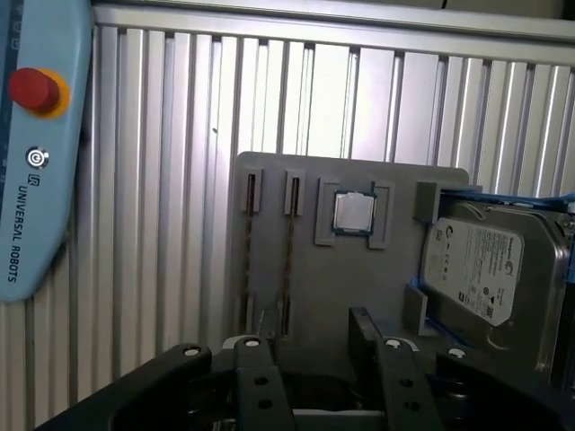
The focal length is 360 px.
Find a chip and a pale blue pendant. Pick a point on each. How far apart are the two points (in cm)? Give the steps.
Chip: at (352, 214), depth: about 30.1 cm
Pale blue pendant: at (35, 197), depth: about 27.8 cm
Offset across the image: about 25.5 cm
Depth offset = 30.1 - 27.8 = 2.3 cm
Total distance = sqrt(offset across the image^2 + depth offset^2) = sqrt(25.5^2 + 2.3^2) = 25.6 cm
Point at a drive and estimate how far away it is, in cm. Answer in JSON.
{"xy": [482, 269], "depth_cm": 23.0}
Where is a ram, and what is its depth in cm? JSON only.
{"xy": [288, 261], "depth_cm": 31.2}
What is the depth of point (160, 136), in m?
0.31
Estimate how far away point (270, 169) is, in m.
0.30
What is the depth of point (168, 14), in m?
0.29
